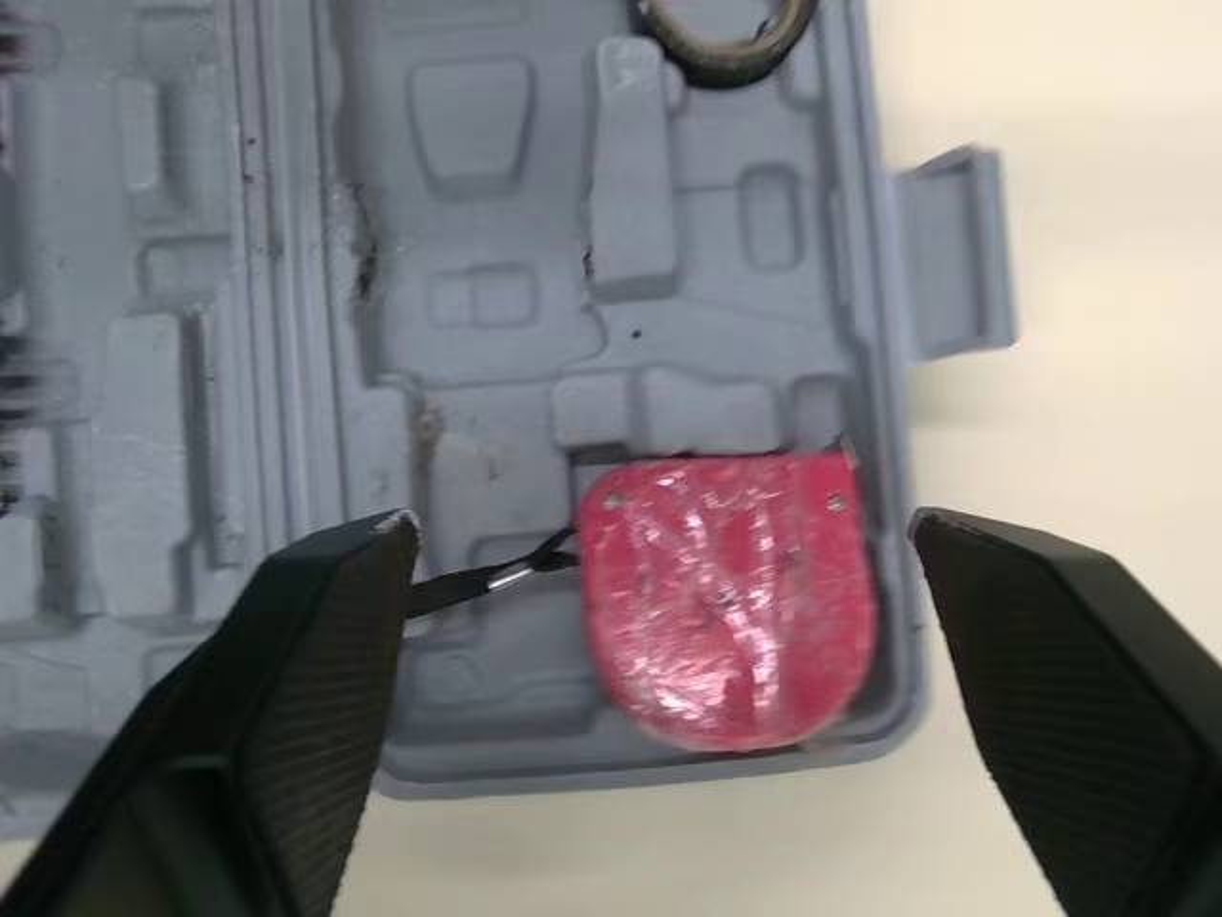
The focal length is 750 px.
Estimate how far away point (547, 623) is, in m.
0.164
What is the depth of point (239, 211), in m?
0.145
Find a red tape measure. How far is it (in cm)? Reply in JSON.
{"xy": [730, 595], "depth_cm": 14.2}
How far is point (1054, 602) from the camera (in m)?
0.070
